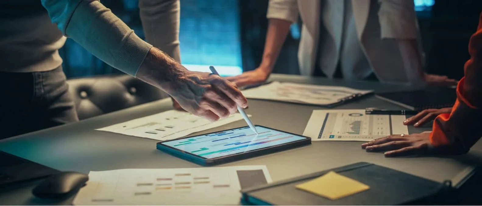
Longest visible extent of the printed chart page at 167,125, in cm? No need to be exact.
About 27 cm

So how far away from us is the document with pie chart at 352,125 in this picture, in cm? No need to be exact.
About 127 cm

So how far away from us is the yellow sticky note in this picture, in cm? No need to be exact.
About 94 cm

real length of the yellow sticky note, in cm? No need to be exact.
About 9 cm

Which one's nearer, the tablet or the printed chart page at 167,125?
The tablet

